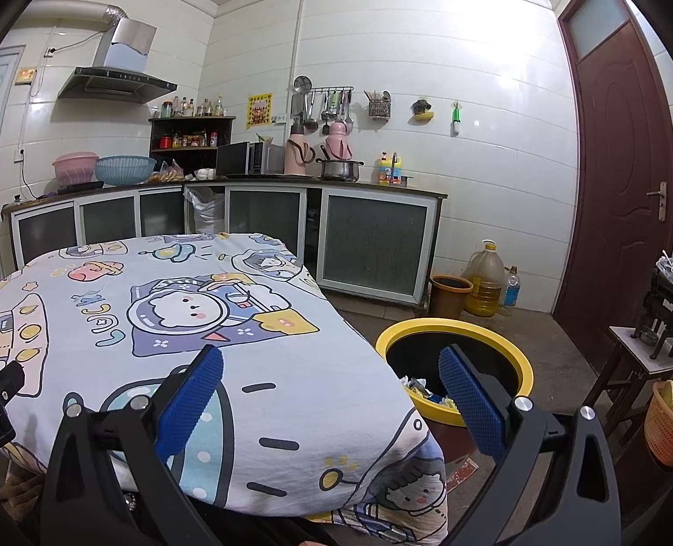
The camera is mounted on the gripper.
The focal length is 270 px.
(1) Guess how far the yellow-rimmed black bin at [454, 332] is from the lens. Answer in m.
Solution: 0.488 metres
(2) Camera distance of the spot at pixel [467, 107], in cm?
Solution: 149.7 centimetres
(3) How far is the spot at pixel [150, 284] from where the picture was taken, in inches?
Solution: 16.5 inches
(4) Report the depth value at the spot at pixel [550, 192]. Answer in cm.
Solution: 145.7 centimetres
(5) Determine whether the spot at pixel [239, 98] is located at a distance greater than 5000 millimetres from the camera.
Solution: No
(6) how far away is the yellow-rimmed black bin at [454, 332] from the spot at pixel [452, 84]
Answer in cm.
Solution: 189.1 centimetres
